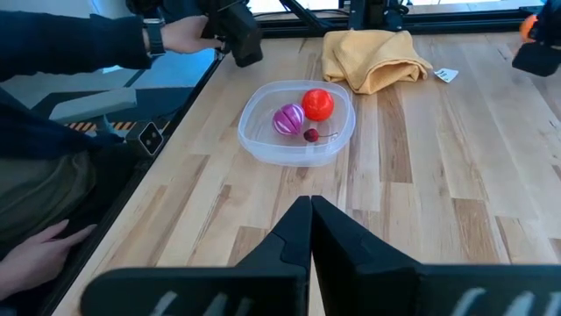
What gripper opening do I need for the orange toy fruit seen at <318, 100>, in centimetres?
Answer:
About 5.0 cm.
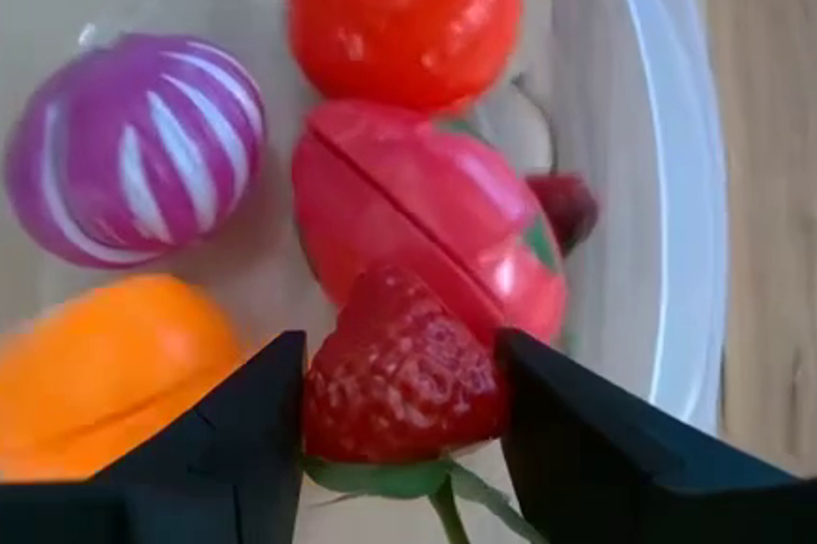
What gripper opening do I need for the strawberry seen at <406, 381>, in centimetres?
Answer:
About 2.7 cm.
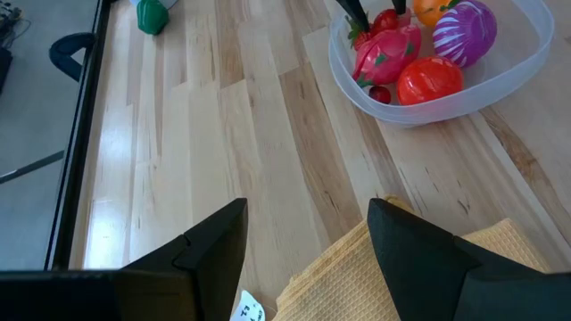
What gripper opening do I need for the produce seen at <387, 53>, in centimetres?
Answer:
About 6.1 cm.
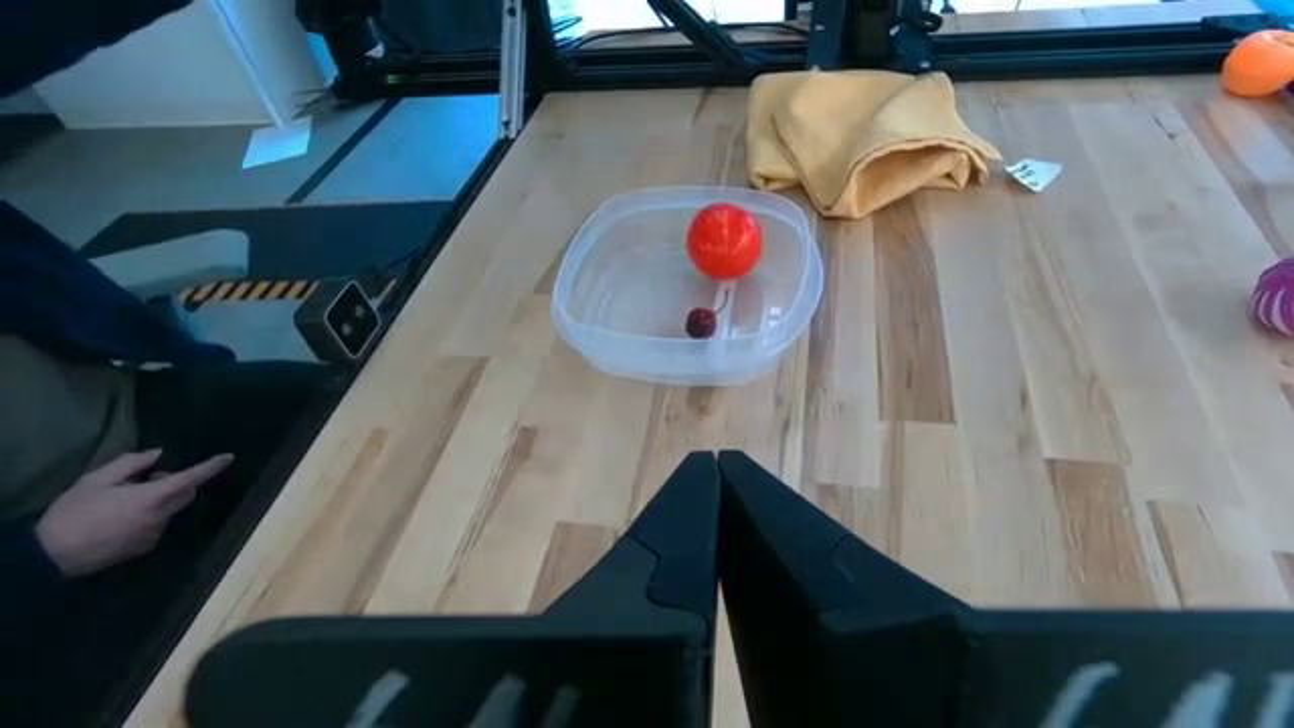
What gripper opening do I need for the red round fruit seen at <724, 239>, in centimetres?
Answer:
About 5.1 cm.
